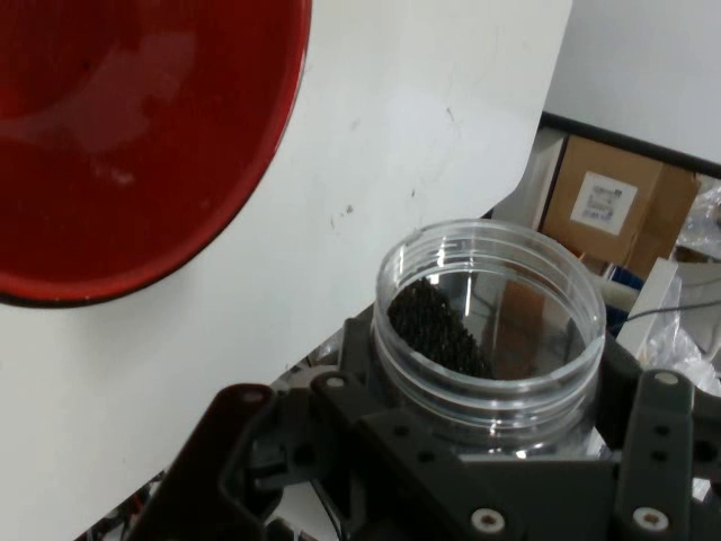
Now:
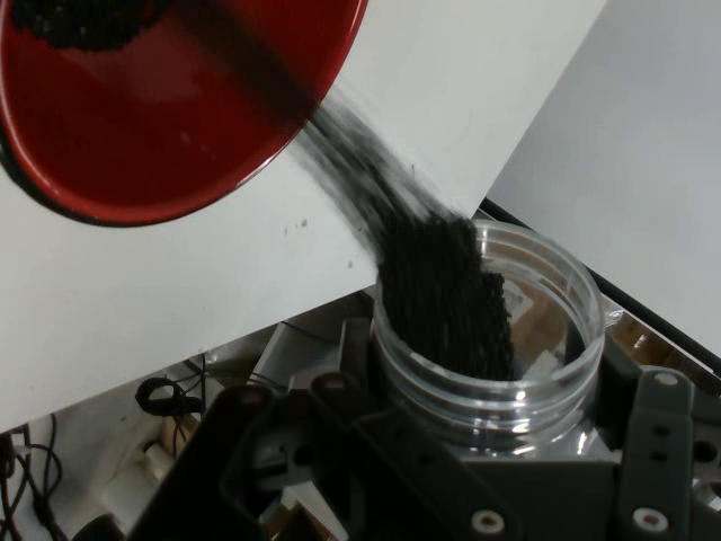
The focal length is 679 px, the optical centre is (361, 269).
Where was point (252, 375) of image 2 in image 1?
hidden
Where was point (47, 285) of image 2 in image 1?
[99, 361]
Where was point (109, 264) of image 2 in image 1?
[155, 319]
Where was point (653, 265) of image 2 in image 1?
out of view
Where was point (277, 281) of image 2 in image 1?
[342, 275]
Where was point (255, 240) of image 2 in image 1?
[302, 244]
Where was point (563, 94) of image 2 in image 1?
out of view
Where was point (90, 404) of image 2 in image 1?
hidden
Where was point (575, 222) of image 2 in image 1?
[652, 106]
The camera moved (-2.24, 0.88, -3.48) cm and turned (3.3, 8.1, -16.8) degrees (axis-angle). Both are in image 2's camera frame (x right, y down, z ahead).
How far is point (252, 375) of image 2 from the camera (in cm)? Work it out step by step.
Match in image 1: hidden, so can't triangulate
Depth by eye ≈ 153.7 cm
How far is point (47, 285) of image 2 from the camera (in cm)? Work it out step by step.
Match in image 1: (99, 361)
Lens distortion: small
Corrected for the turn = (99, 361) rotated by (-3.3, -8.1, 16.8) degrees = (-42, 308)
Disparity in x = -42 − 47 = -89 px
Pixels from centre = -42 − 361 = -403 px
Depth = (focal length × move right − pixels from centre × move ahead) ÷ disparity = (679 × (-2.24) − (-403) × (-3.48)) ÷ (-89) = (-1520.96 − 1402.44) ÷ (-89) = -2923.4 ÷ (-89) = 32.8 cm
